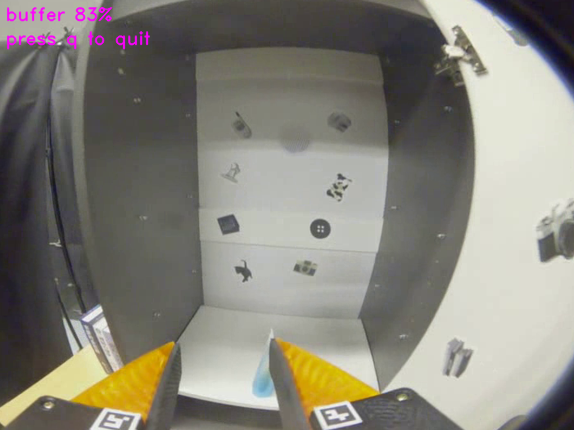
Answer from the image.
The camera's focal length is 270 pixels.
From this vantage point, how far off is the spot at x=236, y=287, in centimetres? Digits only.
52.4

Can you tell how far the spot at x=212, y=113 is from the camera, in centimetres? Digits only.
45.0

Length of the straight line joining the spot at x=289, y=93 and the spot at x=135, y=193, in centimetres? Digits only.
33.6

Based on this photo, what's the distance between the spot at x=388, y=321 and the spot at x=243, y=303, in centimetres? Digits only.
30.3

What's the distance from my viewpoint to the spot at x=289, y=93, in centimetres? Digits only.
44.0

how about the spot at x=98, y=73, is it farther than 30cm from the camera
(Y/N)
N

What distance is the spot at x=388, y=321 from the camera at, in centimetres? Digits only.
36.6

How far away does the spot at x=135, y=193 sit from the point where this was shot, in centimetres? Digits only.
26.1

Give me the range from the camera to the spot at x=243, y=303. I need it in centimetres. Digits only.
53.0

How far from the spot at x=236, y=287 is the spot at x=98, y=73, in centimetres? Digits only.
48.9

